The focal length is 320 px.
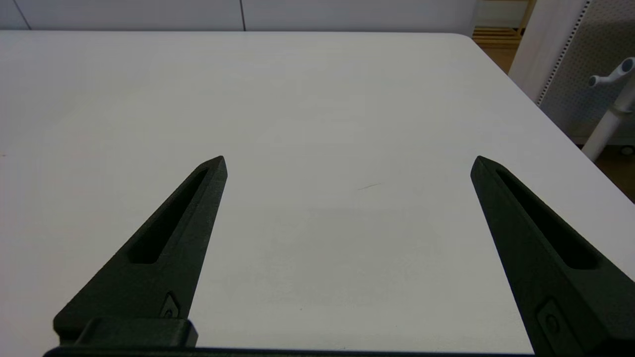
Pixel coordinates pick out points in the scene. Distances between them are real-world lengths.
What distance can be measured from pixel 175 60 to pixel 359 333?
1.660ft

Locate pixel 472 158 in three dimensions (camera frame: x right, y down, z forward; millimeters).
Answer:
(173, -24, 359)

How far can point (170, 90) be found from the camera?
46.2 cm

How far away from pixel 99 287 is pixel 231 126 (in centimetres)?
34.4

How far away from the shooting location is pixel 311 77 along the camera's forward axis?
1.602 ft

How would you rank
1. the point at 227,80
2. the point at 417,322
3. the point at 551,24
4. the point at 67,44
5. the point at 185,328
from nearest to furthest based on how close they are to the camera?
the point at 185,328
the point at 417,322
the point at 227,80
the point at 67,44
the point at 551,24

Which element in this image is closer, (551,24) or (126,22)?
(126,22)

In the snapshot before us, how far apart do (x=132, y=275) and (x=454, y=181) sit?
32.1 cm

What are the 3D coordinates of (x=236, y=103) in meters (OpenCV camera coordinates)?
(-0.112, -0.105, 0.439)

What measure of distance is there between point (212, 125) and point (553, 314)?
390mm

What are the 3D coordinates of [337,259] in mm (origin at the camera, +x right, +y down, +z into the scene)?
(17, 68, 275)

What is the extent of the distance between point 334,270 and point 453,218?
0.127 m

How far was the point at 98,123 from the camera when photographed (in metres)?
0.409

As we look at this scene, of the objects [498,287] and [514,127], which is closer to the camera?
[498,287]

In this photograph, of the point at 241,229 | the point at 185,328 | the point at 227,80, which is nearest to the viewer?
the point at 185,328

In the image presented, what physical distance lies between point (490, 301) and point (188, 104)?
0.415 metres

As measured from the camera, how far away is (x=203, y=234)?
4.32 inches

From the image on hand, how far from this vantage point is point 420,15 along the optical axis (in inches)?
22.95

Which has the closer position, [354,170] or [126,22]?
[354,170]

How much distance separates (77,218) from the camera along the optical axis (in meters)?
0.304

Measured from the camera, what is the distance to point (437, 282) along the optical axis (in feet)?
0.855

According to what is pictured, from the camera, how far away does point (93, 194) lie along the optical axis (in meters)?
0.325

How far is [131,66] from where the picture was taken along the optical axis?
20.43 inches
